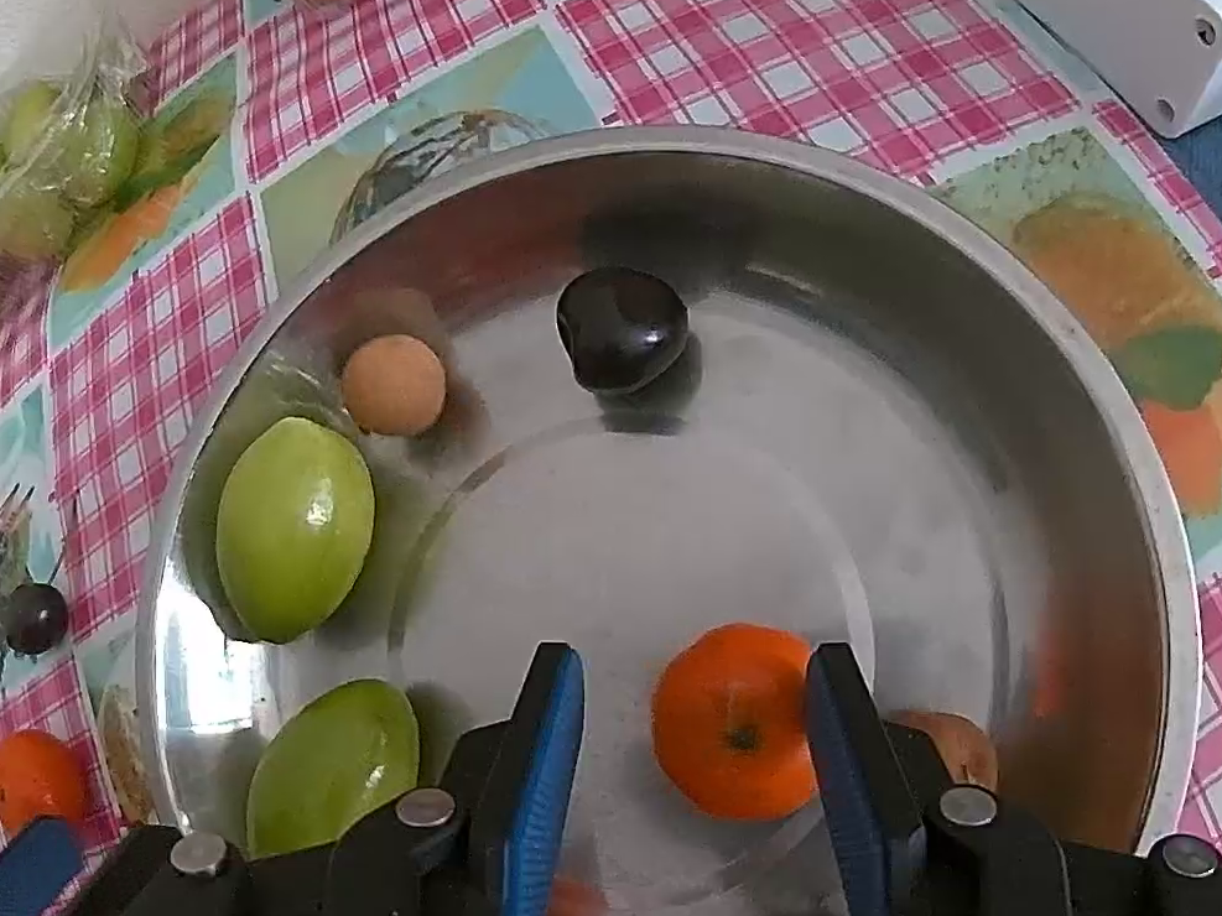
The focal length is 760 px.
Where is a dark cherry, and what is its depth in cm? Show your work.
Location: (625, 327)
Endpoints: (565, 347), (683, 303)
Apparent size = sqrt((683 - 565)^2 + (347 - 303)^2) = 126 px
True size: about 2.8 cm
Depth = focal length * true size / apparent size = 760 * 2.8 / 126 = 16.9 cm
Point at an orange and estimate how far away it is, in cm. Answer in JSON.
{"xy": [728, 706], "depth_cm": 12.9}
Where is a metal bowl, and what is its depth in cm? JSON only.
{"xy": [887, 449], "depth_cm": 16.6}
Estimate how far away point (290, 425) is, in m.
0.162
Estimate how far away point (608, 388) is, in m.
0.172
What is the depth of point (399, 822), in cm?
7.5
